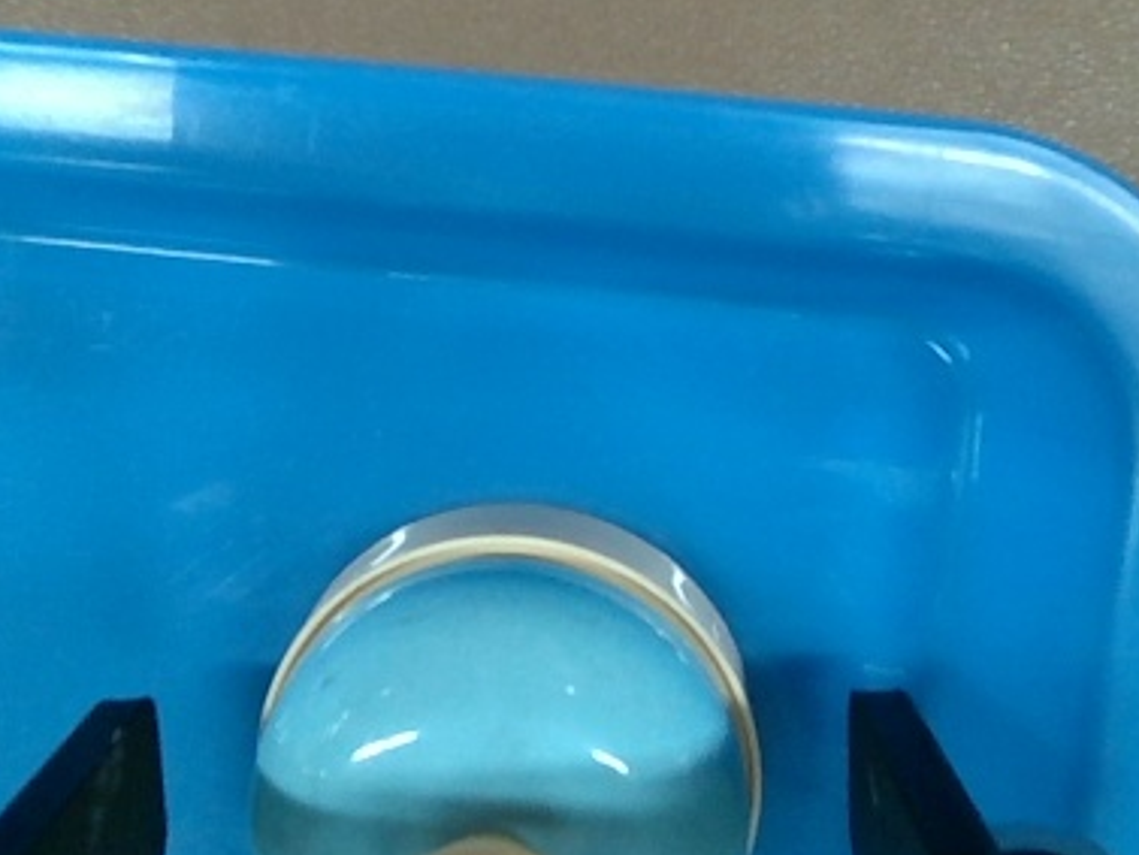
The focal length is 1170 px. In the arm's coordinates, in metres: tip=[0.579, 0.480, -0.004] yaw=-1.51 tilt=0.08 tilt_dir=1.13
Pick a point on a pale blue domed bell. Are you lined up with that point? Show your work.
Pale blue domed bell: at (509, 765)
Spot straight below the gripper: (504, 714)
Offset right in the image ≈ 0.006 m
Offset up in the image ≈ 0.013 m (as if seen from straight overhead; perspective puts the point's pixel below the landing spot)
Image right, in the arm's axes = (cos(yaw), sin(yaw)) = (cos(-1.51), sin(-1.51)) = (0.061, -0.998)
Image up, in the arm's axes = (-sin(yaw), cos(yaw)) = (0.998, 0.061)
Move = offset right × image right + offset up × image up = 0.006 × (0.061, -0.998) + 0.013 × (0.998, 0.061) = (0.013, -0.005) m
New position = tip + move = (0.579, 0.480) + (0.013, -0.005) = (0.592, 0.475) m
Length of the move = √(0.013² + (-0.005)²) = 0.014 m
Lined up (within 0.02 m)? 0.014 < 0.02, so yes
